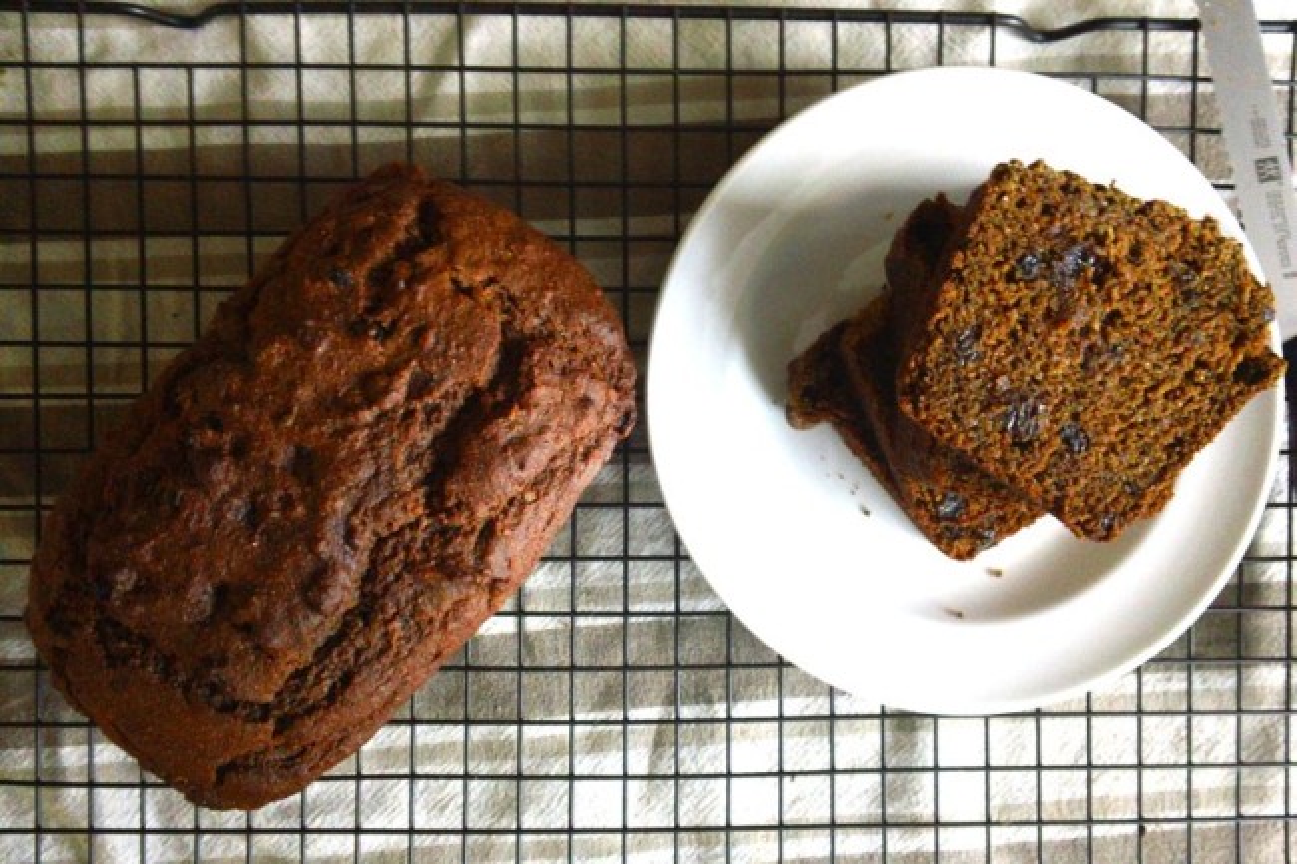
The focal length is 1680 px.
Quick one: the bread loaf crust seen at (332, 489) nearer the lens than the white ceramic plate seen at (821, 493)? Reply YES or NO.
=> YES
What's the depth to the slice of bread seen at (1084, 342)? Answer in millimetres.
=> ~491 millimetres
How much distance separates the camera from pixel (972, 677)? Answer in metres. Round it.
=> ~0.54 metres
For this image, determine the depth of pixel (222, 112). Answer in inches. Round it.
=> ~22 inches
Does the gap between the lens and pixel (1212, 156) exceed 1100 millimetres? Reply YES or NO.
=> NO
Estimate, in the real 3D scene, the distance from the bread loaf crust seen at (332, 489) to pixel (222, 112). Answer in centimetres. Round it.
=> ~17 centimetres
